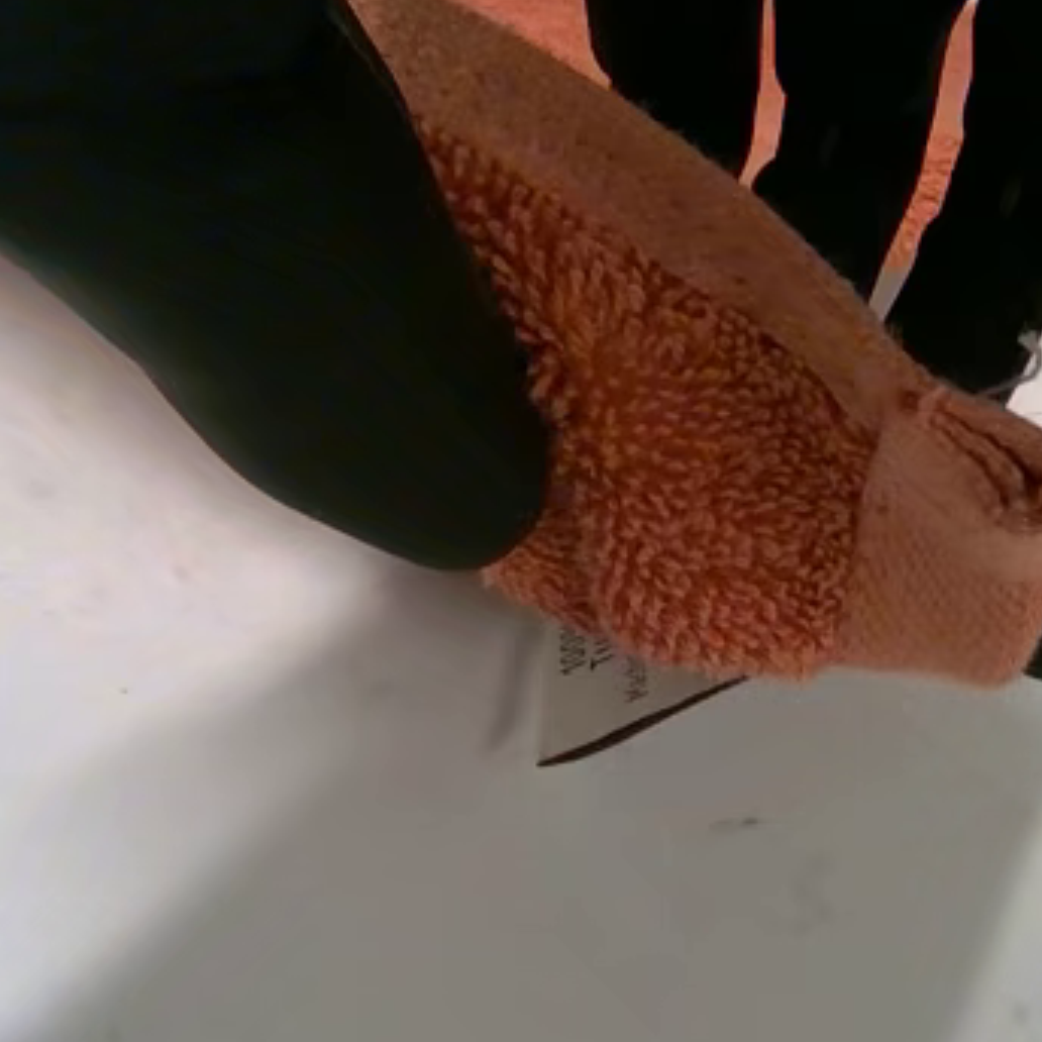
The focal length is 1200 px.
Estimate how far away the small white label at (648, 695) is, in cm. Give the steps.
Physical size: about 2.4 cm
Endpoints: (537, 695), (716, 695)
Size in the image = 716 - 537 = 179 px
Depth = focal length * physical size / size in the image = 1200 * 2.4 / 179 = 16.1 cm
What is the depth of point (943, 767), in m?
0.168
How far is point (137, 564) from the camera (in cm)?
14.4
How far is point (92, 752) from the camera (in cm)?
12.6
